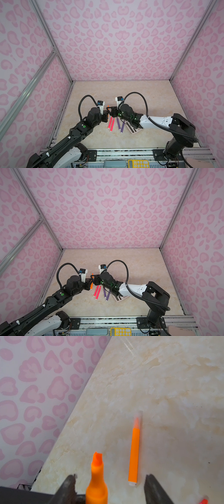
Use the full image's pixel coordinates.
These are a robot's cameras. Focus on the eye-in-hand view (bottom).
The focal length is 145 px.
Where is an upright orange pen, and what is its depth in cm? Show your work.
Position in the image: (96, 492)
Opposite edges: (86, 490), (107, 490)
Span in pixels = 107 - 86 = 21 px
Real span ≈ 1.4 cm
Distance from the camera = focal length * real span / span in pixels = 145 * 1.4 / 21 = 9.7 cm
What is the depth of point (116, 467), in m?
0.30
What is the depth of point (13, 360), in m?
0.48
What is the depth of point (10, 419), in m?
0.49
